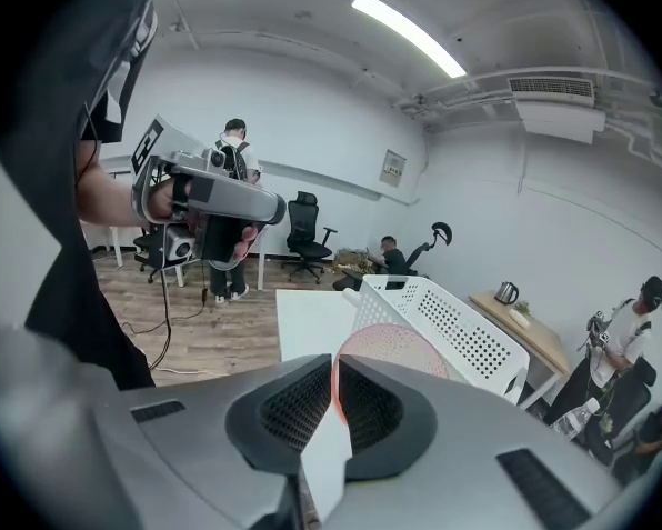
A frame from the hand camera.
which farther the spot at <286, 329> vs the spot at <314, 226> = the spot at <314, 226>
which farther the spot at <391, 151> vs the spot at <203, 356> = the spot at <391, 151>
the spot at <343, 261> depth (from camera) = 9.9 ft
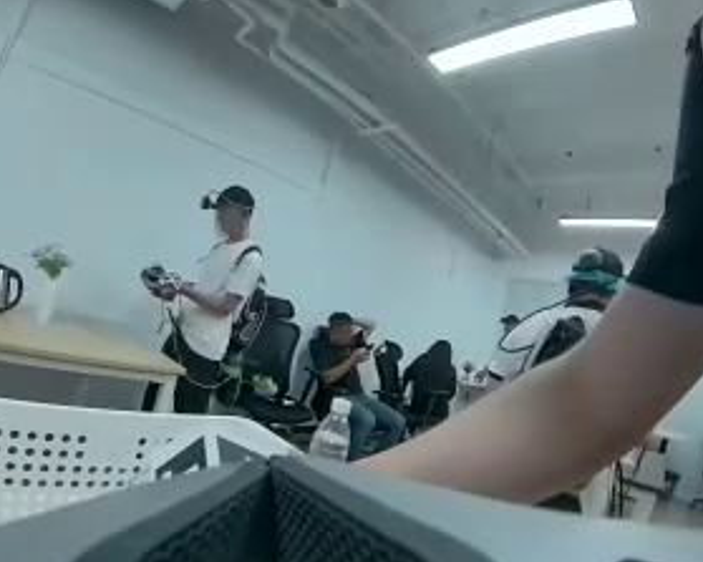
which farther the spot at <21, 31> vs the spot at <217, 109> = the spot at <217, 109>
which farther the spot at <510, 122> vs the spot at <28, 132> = the spot at <510, 122>
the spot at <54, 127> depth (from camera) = 5.8 ft
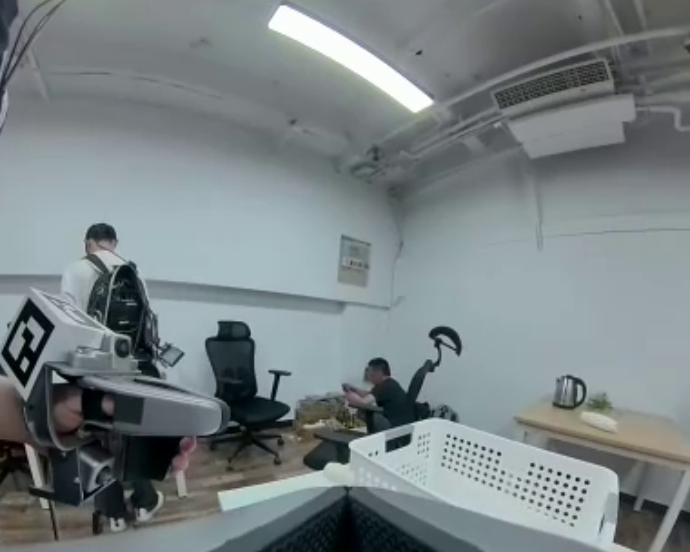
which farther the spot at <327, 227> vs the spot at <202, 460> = the spot at <327, 227>
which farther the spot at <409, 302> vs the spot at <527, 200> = the spot at <409, 302>
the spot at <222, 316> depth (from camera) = 8.3 ft
